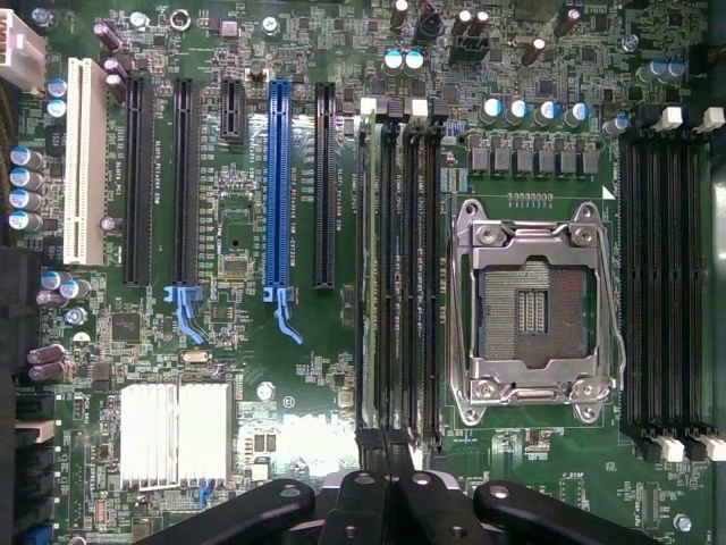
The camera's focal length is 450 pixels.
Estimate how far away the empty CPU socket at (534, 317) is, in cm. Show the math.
Real size ≈ 8.2 cm
Endpoints: (533, 223), (536, 403)
Size in pixels = √((536 - 533)² + (403 - 223)²) = 180 px
Distance from the camera = focal length × real size / size in pixels = 450 × 8.2 / 180 = 20.5 cm
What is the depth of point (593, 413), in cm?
20.8
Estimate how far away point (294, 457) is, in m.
0.200
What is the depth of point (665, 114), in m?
0.196
